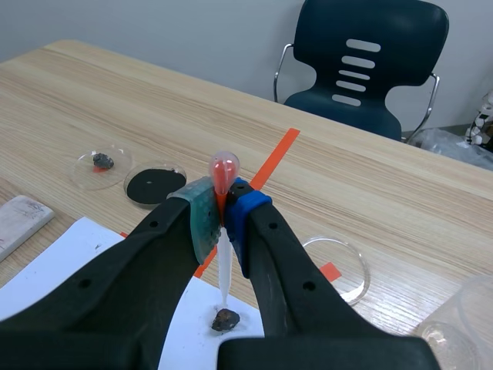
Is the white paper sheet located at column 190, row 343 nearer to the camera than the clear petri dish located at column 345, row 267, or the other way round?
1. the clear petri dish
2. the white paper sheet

2

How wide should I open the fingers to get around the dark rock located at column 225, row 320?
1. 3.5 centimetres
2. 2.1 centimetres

2

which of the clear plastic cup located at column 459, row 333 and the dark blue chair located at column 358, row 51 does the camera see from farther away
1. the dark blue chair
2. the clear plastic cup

1

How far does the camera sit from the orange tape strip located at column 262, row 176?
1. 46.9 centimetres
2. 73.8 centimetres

1

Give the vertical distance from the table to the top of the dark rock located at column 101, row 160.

2.2 centimetres

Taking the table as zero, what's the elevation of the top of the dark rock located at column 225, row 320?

2.0 centimetres

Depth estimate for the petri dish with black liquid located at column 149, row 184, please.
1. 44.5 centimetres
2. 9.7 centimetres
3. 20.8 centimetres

1

